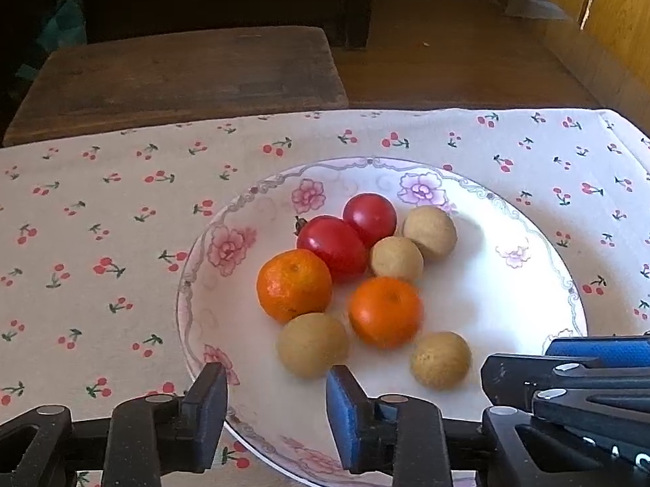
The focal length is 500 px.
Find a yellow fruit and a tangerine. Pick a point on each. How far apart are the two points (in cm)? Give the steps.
Yellow fruit: pixel (442, 353), depth ≈ 20.3 cm
Tangerine: pixel (294, 284), depth ≈ 21.8 cm
Gap across the image ≈ 7.0 cm
Depth gap = 21.8 − 20.3 = 1.5 cm
Total distance = √(gap across the image² + depth gap²) = √(7.0² + 1.5²) = 7.2 cm
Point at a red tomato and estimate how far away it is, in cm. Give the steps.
Position in the image: (368, 212)
Edge pixels: (354, 196), (388, 236)
Apparent size = √((388 − 354)² + (236 − 196)²) = 52 px
Physical size ≈ 2.7 cm
Distance = focal length × physical size / apparent size = 500 × 2.7 / 52 = 26.0 cm
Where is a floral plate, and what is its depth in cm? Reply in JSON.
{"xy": [506, 290], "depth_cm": 23.8}
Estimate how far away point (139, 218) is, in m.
0.293
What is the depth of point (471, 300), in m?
0.240
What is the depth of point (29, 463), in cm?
7.2
